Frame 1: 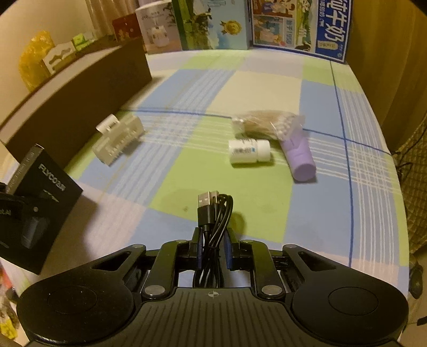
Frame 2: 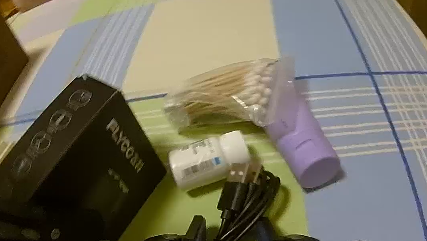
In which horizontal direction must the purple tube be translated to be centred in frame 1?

left

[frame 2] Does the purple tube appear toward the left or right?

right

